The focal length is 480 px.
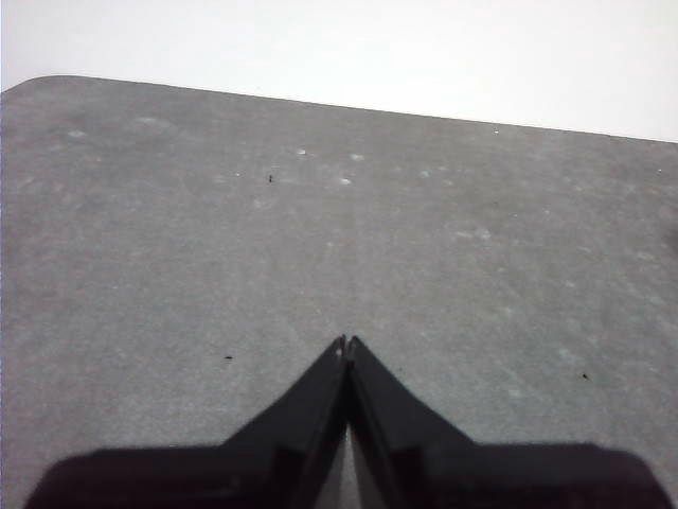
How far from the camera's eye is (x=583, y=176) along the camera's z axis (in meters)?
0.601

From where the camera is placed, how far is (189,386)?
26.0 cm

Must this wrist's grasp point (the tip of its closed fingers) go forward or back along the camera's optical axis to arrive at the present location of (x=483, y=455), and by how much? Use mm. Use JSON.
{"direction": "back", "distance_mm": 77}

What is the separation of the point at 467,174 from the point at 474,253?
0.588 feet

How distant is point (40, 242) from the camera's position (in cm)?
35.0

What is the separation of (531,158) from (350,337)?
17.54 inches

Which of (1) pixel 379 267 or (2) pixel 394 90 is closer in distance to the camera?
(1) pixel 379 267

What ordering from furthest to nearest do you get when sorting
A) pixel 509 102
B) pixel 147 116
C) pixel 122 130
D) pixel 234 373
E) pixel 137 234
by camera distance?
1. pixel 509 102
2. pixel 147 116
3. pixel 122 130
4. pixel 137 234
5. pixel 234 373

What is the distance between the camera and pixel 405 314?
13.08 inches

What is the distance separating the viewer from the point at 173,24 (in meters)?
0.657

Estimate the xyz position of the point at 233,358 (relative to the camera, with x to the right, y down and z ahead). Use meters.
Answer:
(-0.066, 0.060, 0.279)

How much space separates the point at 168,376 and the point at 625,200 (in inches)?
20.61

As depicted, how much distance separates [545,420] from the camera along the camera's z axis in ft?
0.883

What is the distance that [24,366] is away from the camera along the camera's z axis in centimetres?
25.7

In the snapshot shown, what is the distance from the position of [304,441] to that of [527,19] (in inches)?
28.89

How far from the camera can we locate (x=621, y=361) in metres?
0.319

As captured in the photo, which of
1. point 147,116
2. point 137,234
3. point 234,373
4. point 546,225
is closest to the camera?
point 234,373

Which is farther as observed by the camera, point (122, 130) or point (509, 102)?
point (509, 102)

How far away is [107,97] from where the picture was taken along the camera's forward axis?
2.064ft

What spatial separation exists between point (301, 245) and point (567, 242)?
0.819ft

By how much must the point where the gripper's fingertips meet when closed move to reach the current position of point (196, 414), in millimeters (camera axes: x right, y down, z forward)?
(-76, 54, 113)

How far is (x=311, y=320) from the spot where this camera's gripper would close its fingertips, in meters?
0.184

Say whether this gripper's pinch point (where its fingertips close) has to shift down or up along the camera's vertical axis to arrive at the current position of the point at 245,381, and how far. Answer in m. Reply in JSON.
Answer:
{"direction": "down", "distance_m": 0.043}

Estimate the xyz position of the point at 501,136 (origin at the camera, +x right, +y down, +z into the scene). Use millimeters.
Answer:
(224, -173, 701)

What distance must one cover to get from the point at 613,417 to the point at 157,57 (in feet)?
2.264

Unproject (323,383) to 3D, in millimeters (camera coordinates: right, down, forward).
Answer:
(-5, 27, 101)

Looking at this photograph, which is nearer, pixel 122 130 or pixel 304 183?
pixel 304 183
